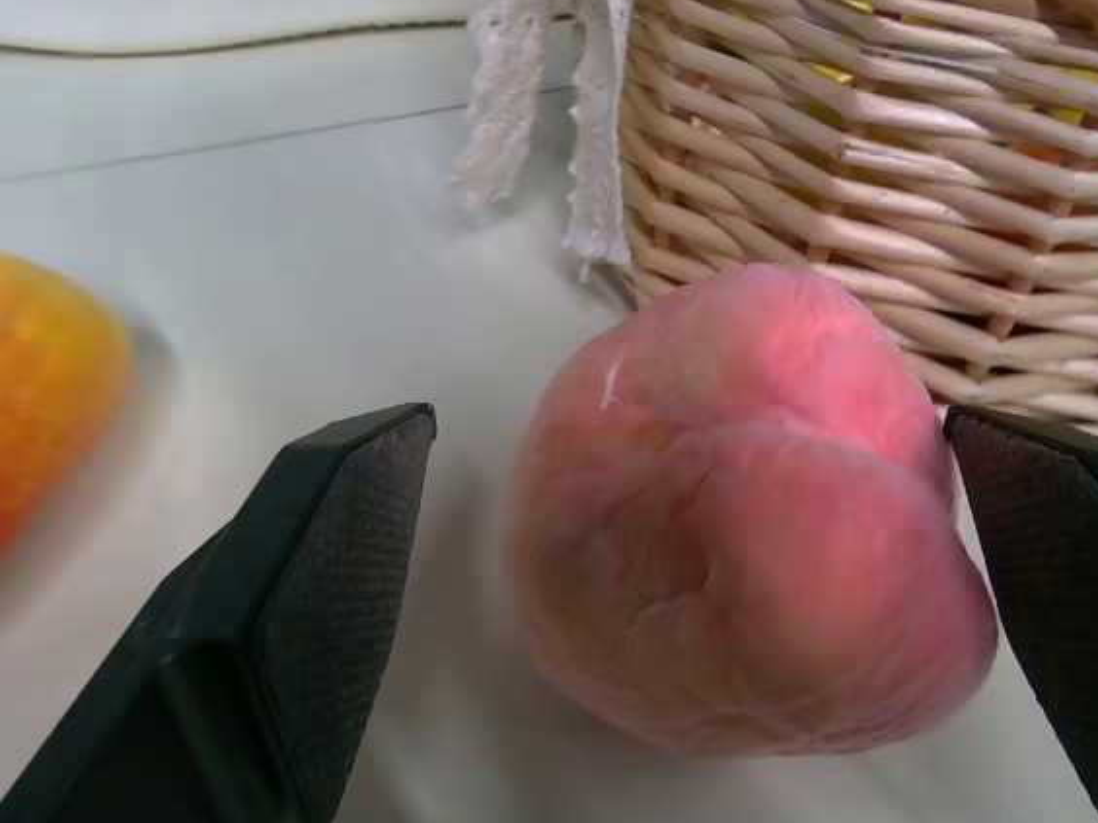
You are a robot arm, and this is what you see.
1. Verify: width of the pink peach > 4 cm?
yes
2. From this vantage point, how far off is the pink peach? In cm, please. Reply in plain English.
That's 7.2 cm.
